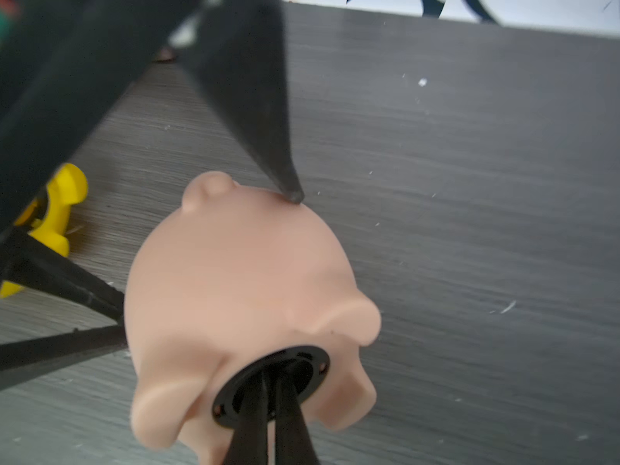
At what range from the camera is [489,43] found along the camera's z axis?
31.2 cm

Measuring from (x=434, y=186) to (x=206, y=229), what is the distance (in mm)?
204

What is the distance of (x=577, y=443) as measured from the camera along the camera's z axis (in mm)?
168

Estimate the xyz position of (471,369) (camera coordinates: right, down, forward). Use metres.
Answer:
(0.102, 0.082, 0.179)

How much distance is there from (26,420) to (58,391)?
0.075ft

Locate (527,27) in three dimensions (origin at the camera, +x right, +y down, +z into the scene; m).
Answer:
(0.243, -0.216, 0.325)

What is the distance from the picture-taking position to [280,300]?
2.99 inches

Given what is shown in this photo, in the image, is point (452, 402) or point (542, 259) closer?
point (452, 402)

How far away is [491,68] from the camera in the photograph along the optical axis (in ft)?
0.971

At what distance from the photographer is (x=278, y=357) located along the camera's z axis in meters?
0.080

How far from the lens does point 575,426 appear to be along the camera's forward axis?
0.562 ft

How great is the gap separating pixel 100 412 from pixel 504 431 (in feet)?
0.821

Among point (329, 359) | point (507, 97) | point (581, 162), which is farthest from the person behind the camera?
point (507, 97)

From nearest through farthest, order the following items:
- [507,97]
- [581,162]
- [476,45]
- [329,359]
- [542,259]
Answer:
[329,359] → [542,259] → [581,162] → [507,97] → [476,45]

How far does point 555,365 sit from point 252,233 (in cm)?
21.6

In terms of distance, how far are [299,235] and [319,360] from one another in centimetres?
4.0

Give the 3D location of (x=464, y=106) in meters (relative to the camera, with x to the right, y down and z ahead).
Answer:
(0.148, -0.113, 0.272)

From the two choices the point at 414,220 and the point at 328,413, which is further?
the point at 414,220

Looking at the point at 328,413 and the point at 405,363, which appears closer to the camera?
the point at 328,413

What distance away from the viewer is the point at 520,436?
0.547ft

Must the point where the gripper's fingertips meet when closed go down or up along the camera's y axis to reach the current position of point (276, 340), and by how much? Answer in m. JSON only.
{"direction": "up", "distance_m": 0.022}

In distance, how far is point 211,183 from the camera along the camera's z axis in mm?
99

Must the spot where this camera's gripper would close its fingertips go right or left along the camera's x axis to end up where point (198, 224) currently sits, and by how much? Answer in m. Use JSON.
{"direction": "left", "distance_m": 0.031}

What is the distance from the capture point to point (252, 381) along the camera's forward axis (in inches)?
3.29

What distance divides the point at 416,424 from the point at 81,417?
0.692ft

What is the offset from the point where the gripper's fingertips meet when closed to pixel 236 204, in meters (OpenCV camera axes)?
(-0.018, -0.061, 0.001)

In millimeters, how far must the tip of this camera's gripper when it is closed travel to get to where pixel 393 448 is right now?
110
